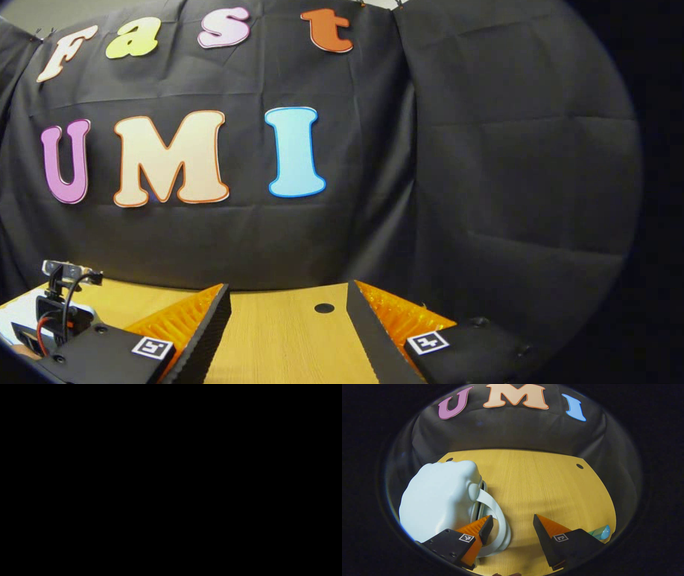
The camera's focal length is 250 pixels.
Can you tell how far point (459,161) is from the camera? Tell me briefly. It's 728 mm away.
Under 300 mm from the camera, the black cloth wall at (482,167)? no
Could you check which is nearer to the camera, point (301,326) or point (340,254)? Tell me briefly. The nearer one is point (301,326).
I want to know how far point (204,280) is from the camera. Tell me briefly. It's 640 mm away.
